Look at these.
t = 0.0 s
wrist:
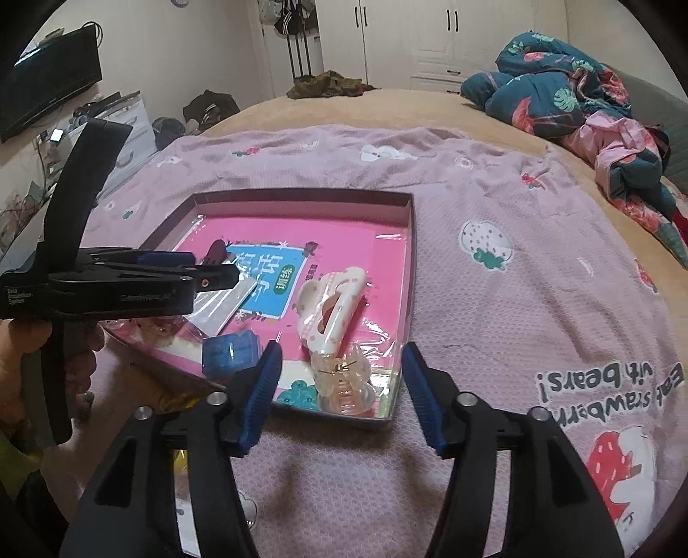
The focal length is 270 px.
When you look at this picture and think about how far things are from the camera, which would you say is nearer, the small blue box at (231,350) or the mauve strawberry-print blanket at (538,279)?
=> the small blue box
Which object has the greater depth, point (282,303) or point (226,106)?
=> point (226,106)
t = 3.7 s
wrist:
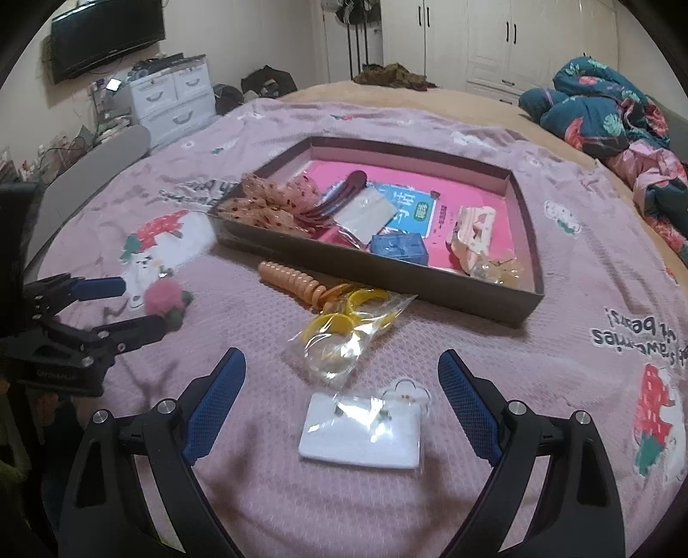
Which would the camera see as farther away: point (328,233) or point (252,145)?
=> point (252,145)
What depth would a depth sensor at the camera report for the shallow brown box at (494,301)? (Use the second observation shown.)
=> roughly 6.5 inches
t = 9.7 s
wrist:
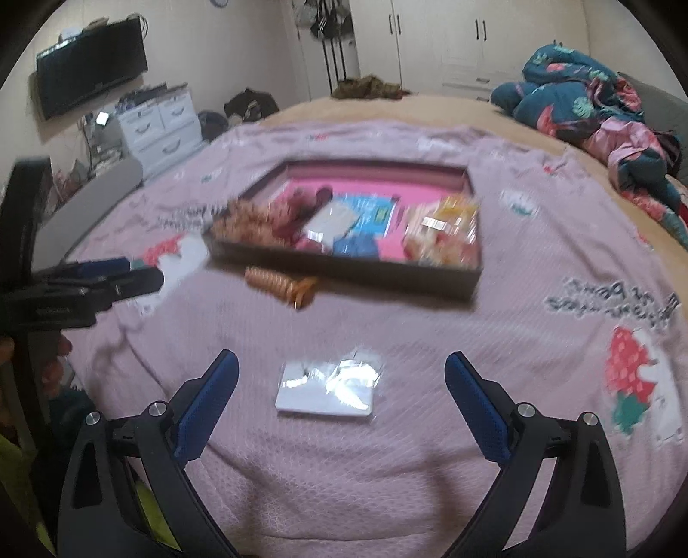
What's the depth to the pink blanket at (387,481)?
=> roughly 4.7 inches
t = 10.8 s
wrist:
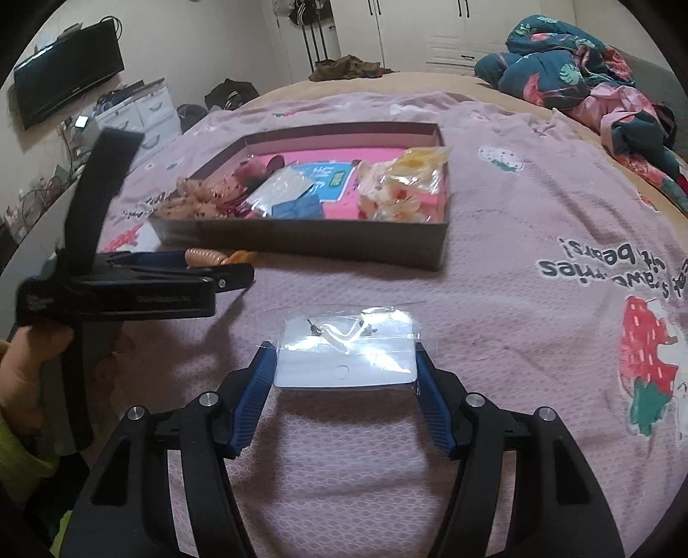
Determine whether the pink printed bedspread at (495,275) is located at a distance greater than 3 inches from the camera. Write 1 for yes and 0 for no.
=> 1
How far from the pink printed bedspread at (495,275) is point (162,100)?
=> roughly 72.6 inches
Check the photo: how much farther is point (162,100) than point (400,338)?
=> roughly 36.0 inches
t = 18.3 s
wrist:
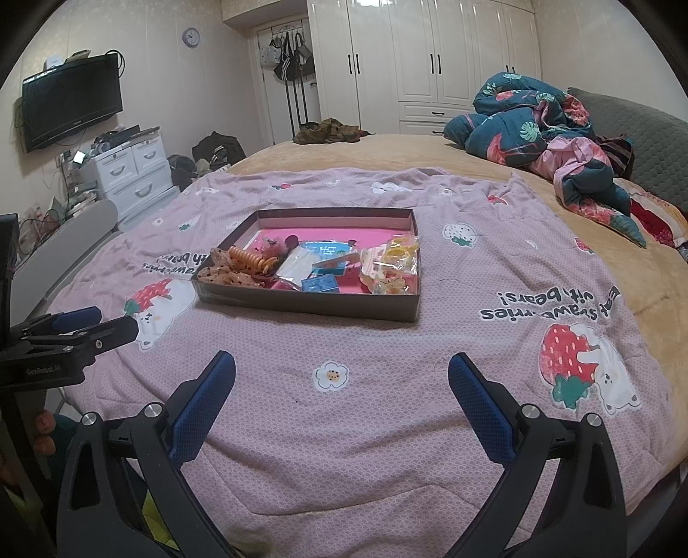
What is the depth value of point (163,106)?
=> roughly 56.7 inches
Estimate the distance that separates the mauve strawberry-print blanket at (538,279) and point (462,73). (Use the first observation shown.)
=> roughly 97.9 inches
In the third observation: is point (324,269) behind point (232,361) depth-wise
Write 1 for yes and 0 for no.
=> 1
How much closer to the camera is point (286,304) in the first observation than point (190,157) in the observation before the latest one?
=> 8.3 inches
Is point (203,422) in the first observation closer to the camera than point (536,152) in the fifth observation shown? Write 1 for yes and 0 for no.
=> 1
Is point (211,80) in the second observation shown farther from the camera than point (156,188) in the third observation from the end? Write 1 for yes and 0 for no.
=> 1
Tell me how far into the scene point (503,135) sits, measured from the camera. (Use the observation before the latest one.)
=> roughly 11.9 inches
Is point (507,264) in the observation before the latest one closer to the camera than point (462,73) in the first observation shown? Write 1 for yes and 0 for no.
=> 1
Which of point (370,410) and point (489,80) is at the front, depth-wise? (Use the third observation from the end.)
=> point (370,410)
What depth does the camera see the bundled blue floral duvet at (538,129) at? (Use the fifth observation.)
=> roughly 27.1 inches
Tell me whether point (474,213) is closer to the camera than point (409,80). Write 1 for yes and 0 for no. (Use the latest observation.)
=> 1
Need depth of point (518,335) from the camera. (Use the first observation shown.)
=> roughly 6.7 inches
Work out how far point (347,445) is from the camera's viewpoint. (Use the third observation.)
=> roughly 5.6 inches
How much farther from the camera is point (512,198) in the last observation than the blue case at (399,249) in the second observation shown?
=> 12.8 inches
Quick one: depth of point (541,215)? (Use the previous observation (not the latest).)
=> roughly 7.3 inches
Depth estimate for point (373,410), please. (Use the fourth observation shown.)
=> roughly 4.6 inches
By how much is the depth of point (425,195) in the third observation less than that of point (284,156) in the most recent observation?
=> 30.8 inches
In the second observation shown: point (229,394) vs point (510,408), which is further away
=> point (229,394)
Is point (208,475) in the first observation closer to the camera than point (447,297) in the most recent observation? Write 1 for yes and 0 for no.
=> 1
